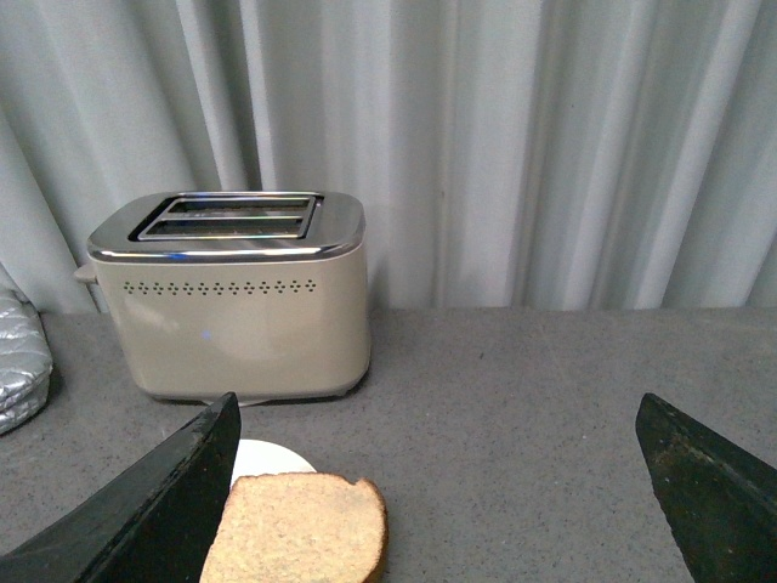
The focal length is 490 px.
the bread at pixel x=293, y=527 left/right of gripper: left
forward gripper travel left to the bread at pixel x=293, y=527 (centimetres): 14.9
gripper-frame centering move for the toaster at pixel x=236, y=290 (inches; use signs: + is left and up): (5.7, -5.5)
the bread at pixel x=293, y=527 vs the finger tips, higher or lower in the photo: lower
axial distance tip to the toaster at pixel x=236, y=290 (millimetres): 295
